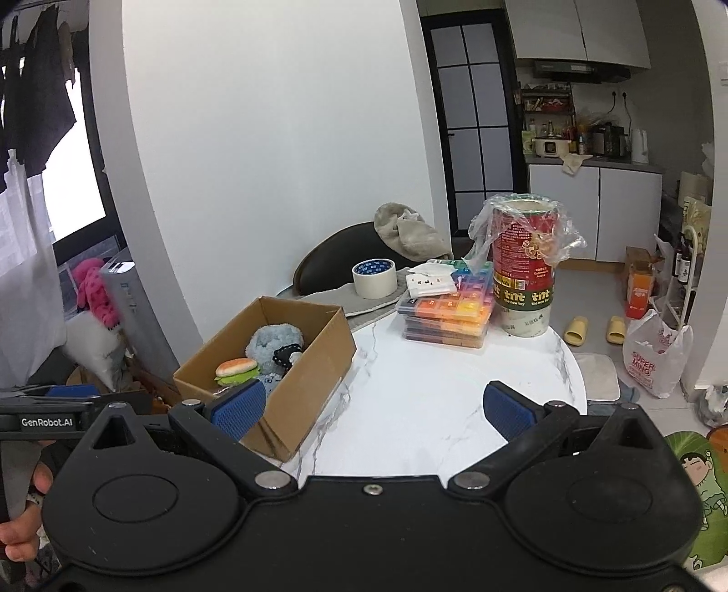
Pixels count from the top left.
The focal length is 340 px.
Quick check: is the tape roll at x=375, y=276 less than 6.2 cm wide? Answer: Nope.
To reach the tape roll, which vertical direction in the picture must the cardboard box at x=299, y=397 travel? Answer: up
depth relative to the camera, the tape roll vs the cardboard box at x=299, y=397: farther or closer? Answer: farther
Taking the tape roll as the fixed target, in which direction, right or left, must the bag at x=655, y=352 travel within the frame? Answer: left
